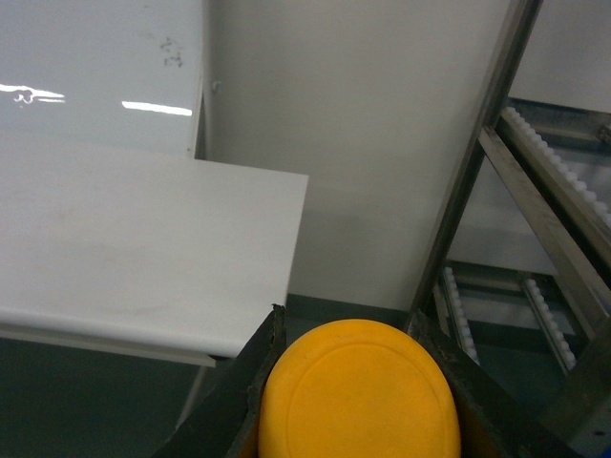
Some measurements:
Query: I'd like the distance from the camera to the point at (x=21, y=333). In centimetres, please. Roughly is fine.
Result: 42 cm
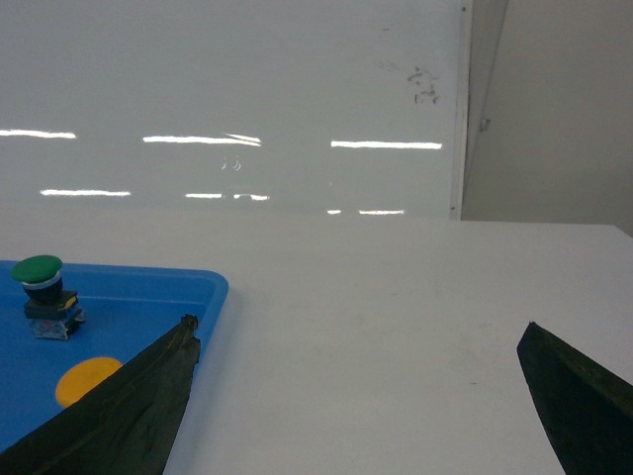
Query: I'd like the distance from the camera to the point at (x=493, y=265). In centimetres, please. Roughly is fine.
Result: 53 cm
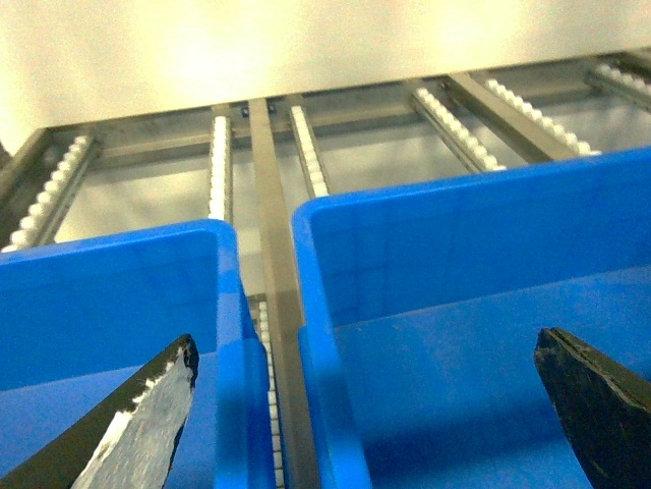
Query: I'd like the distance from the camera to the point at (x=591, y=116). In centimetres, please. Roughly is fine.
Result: 99 cm
